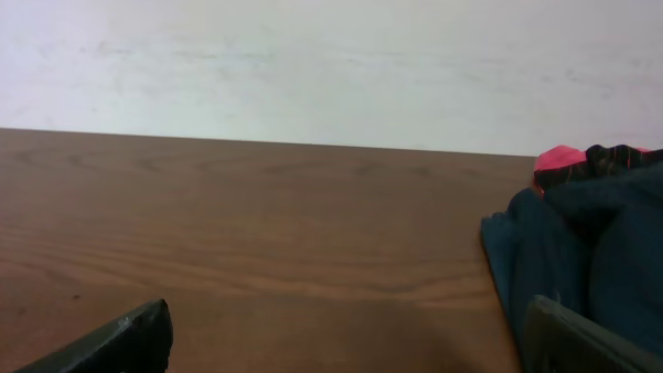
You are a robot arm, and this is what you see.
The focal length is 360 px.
Approach-axis distance from fingertips to the clothes seen at (612,253), please. Tell me briefly.
=> 21.3 cm more.
left or right of the jaws: the clothes seen at (612,253)
Answer in a sentence.
=> I'd say right.
